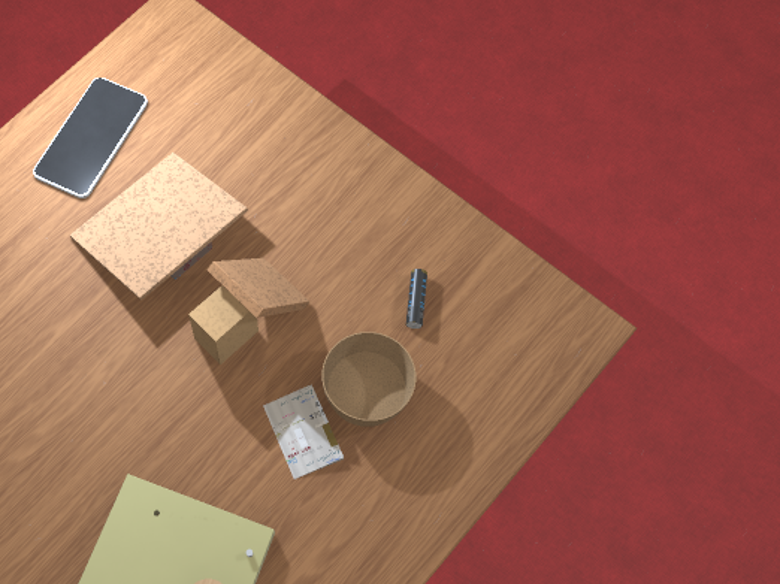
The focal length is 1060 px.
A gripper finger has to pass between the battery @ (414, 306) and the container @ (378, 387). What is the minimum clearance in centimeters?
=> 3.9 centimeters
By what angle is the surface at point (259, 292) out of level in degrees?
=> 52°
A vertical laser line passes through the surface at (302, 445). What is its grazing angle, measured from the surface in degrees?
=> 82°
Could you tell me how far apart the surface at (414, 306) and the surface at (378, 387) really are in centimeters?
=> 9.8 centimeters
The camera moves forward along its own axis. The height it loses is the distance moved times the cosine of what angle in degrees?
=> 24°
